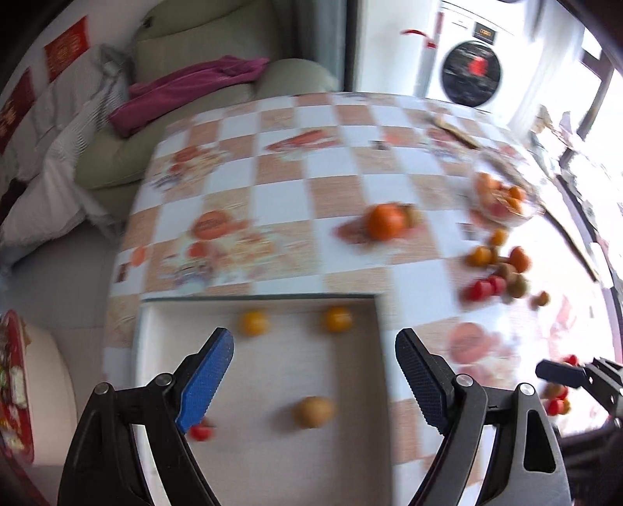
Input: Next, the distance between the spot at (436, 316) and the spot at (413, 83).
(1) 50.8 centimetres
(2) 92.9 centimetres
(3) 169.6 centimetres
Output: (2)
Input: how far away is the spot at (436, 316) from the camera in this shot
(1) 20.6 centimetres
(2) 11.2 centimetres
Output: (1)
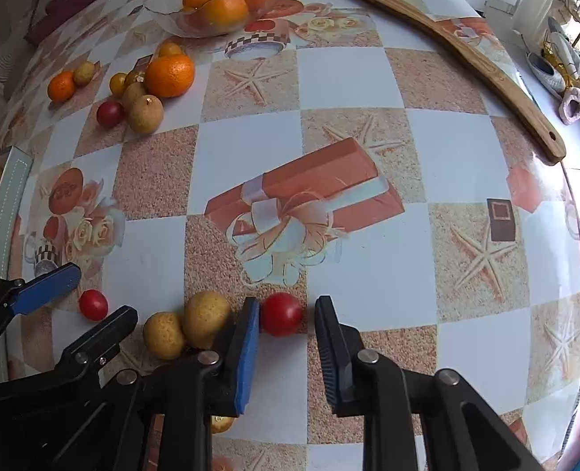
Input: Next, the distance between the spot at (258, 185) and the spot at (164, 395).
(1) 2.9 centimetres
(2) 11.3 centimetres
(3) 5.7 centimetres
Output: (2)
Input: how far away is the spot at (293, 204) from the camera in this shot
(1) 7.3 centimetres
(2) 14.1 centimetres
(3) 3.8 centimetres
Output: (2)
